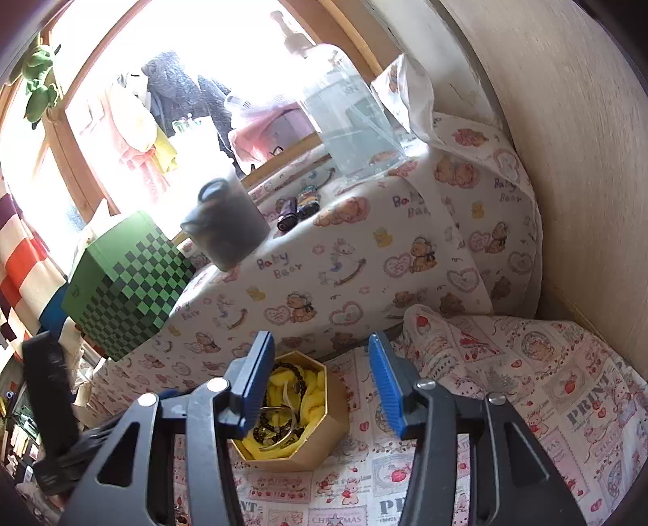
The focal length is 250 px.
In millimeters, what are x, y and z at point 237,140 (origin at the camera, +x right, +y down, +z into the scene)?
(-131, -206, 326)

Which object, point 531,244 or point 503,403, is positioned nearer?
point 503,403

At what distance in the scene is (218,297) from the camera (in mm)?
237

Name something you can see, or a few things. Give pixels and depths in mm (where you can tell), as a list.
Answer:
- wooden panel (567,161)
- clear container (348,129)
- green checkered box (129,283): 217 mm
- dark cup (227,223): 225 mm

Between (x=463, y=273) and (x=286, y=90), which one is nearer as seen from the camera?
(x=463, y=273)

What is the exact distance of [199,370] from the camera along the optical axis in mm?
306

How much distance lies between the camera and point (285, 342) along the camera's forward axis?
0.886ft

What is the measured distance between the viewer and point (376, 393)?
0.647ft

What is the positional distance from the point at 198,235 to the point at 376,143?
19.6 cm

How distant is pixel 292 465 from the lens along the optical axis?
0.515ft

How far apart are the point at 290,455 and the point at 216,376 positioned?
21.1 centimetres

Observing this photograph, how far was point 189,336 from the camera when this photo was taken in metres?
0.265

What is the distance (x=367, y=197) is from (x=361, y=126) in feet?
0.252

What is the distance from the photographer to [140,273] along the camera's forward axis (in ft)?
0.778

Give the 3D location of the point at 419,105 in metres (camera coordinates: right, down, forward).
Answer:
(0.082, -0.144, 0.164)

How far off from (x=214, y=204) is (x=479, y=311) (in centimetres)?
28.4

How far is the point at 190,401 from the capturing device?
6.3cm

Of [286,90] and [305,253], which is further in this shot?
[286,90]
